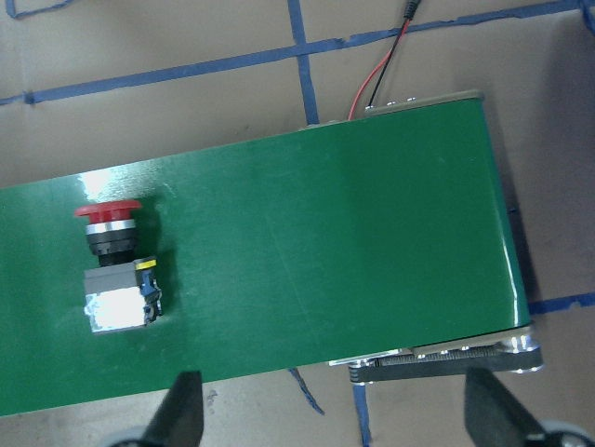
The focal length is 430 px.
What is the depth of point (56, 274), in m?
0.290
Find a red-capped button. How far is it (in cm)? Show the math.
Pixel: (108, 211)
Endpoints: (78, 215), (140, 207)
Apparent size = √((140 − 78)² + (215 − 207)²) = 63 px
Physical size ≈ 3.9 cm
Depth = focal length × physical size / apparent size = 430 × 3.9 / 63 = 26.6 cm
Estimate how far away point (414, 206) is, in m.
0.283
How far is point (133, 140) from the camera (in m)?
0.365
